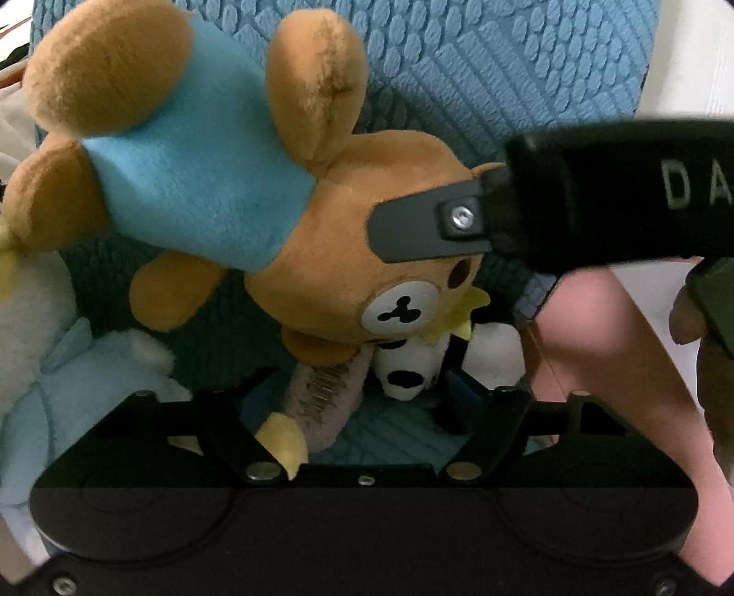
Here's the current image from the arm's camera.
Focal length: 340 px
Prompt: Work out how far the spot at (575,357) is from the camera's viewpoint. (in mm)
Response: That's 214mm.

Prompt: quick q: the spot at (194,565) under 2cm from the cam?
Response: no

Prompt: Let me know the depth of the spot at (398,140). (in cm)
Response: Roughly 12.2cm.

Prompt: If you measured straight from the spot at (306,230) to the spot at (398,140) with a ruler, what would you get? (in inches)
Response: About 1.9in apart.

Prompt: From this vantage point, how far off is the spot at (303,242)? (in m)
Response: I'd estimate 0.119m.

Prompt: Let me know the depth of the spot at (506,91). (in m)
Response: That's 0.143m.

